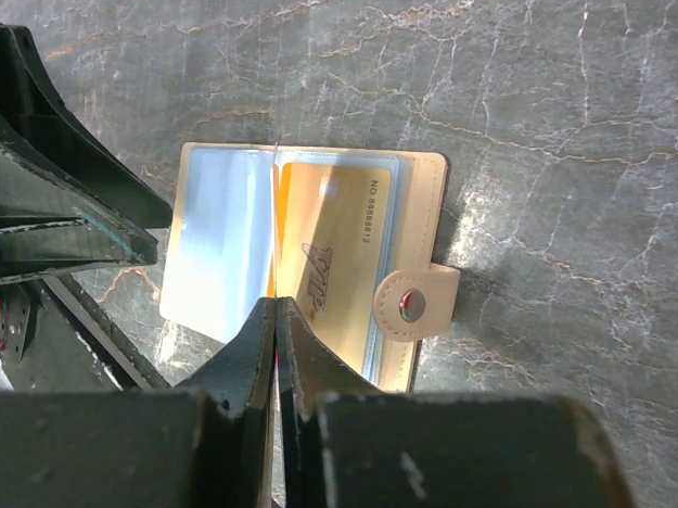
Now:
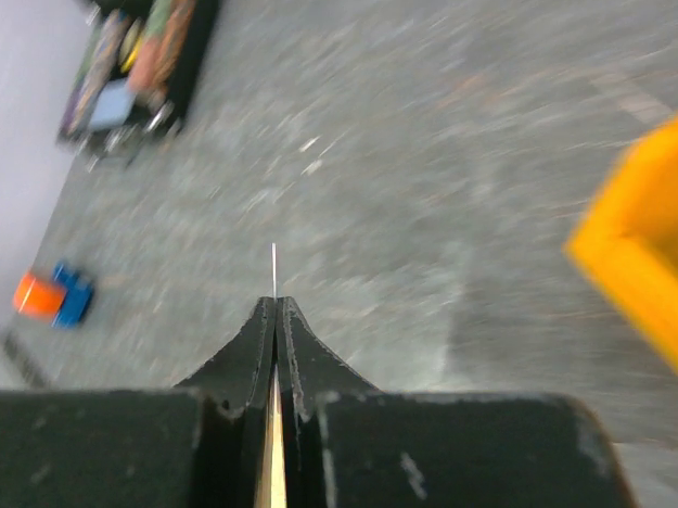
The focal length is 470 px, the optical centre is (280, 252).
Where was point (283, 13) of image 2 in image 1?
out of view
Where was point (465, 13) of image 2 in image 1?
out of view
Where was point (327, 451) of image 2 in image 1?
on the gripper
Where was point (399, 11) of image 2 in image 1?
out of view
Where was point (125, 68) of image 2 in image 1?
out of view
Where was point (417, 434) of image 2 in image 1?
on the gripper
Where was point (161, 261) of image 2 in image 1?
[113, 8]
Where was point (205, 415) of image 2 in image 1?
on the gripper
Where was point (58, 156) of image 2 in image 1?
out of view
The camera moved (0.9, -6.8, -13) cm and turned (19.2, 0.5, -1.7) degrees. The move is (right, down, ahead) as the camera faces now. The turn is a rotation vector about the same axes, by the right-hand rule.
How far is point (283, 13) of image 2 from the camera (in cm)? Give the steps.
Match in image 1: out of view, so can't triangulate
Estimated depth: about 48.0 cm
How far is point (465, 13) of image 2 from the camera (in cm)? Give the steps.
Match in image 1: out of view, so can't triangulate
Estimated depth: about 33.2 cm
